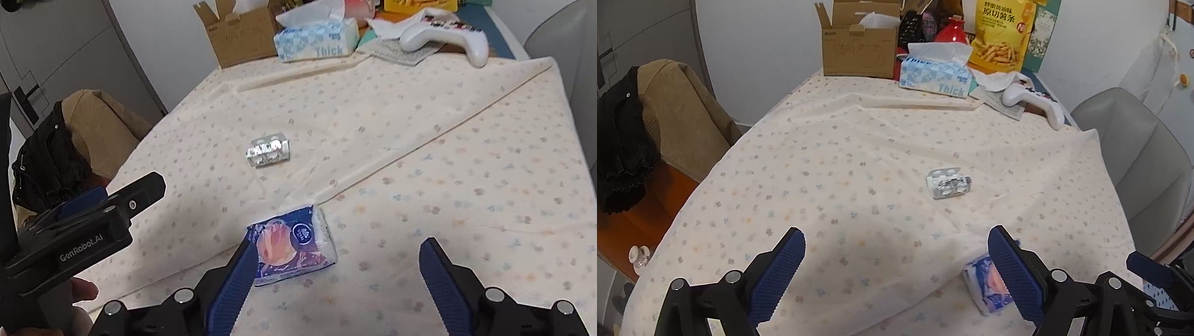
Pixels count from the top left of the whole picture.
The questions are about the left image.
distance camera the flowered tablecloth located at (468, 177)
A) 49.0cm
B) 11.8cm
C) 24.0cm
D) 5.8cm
C)
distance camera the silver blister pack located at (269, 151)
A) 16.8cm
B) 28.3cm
B)
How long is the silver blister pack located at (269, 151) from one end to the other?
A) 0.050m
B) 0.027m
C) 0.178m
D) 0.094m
A)
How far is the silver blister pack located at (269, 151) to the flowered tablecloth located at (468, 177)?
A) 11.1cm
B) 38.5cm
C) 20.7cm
C)
